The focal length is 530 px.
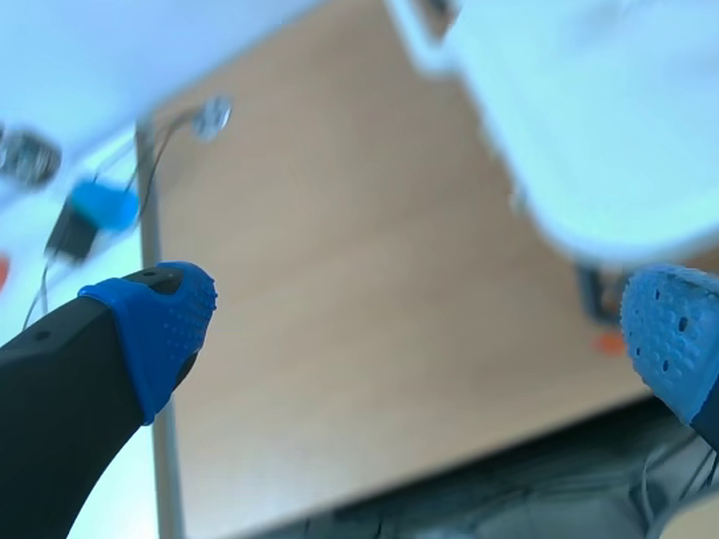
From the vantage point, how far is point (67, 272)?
81.9 centimetres

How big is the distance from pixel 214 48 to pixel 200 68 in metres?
0.044

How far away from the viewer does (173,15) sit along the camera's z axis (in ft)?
2.556

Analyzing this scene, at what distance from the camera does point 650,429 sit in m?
0.574

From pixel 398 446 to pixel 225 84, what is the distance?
2.064 feet

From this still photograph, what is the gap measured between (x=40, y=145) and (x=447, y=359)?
0.579 m

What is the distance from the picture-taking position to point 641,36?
1.033 feet

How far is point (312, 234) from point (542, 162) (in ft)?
1.248

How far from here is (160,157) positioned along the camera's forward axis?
844mm

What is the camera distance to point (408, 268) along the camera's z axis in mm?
579

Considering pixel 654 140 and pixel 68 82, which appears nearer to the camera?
pixel 654 140

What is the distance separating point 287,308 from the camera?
2.057ft

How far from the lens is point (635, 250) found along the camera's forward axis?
0.896ft

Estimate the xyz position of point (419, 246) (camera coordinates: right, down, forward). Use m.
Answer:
(0.067, -0.026, 0.583)

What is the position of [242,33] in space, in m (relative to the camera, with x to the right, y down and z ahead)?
(-0.186, -0.376, 0.831)

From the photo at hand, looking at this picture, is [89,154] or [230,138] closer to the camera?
[230,138]

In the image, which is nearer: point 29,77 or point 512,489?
point 512,489
